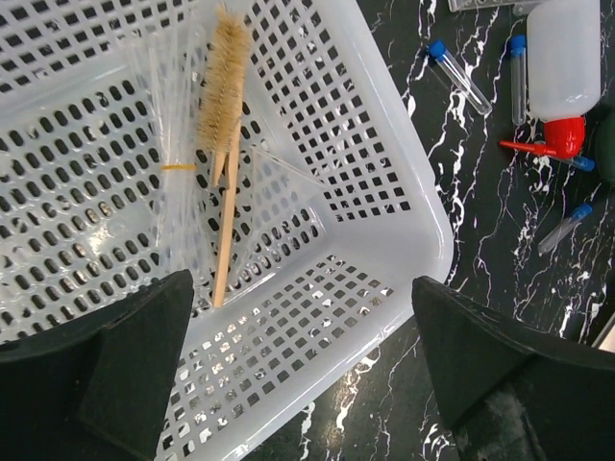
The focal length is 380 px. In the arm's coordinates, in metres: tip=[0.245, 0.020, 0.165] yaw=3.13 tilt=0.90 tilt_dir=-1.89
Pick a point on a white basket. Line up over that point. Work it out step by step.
White basket: pixel (333, 266)
Going straight down, the gripper lands at: (236, 254)
Offset right in the picture ≈ 0.069 m
Offset up in the picture ≈ -0.008 m
Picture right, in the arm's axes = (cos(yaw), sin(yaw)) = (cos(3.13), sin(3.13)) = (-1.000, 0.012)
Picture up, in the arm's axes = (-sin(yaw), cos(yaw)) = (-0.012, -1.000)
Move = offset right * picture right + offset up * picture up = 0.069 * (-1.000, 0.012) + (-0.008) * (-0.012, -1.000) = (-0.069, 0.009) m
Target = tip + move = (0.245, 0.020) + (-0.069, 0.009) = (0.176, 0.029) m
Length of the move = sqrt((-0.069)^2 + 0.009^2) = 0.070 m
Already lined up (within 0.02 m)? 0.070 >= 0.02, so no
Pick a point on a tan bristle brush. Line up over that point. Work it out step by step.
Tan bristle brush: pixel (227, 61)
Going straight down, the gripper lands at: (236, 254)
Offset right in the picture ≈ -0.013 m
Offset up in the picture ≈ 0.135 m
Picture right, in the arm's axes = (cos(yaw), sin(yaw)) = (cos(3.13), sin(3.13)) = (-1.000, 0.012)
Picture up, in the arm's axes = (-sin(yaw), cos(yaw)) = (-0.012, -1.000)
Move = offset right * picture right + offset up * picture up = -0.013 * (-1.000, 0.012) + 0.135 * (-0.012, -1.000) = (0.011, -0.135) m
Target = tip + move = (0.245, 0.020) + (0.011, -0.135) = (0.256, -0.115) m
Length of the move = sqrt(0.011^2 + (-0.135)^2) = 0.135 m
Already lined up (within 0.02 m)? 0.135 >= 0.02, so no
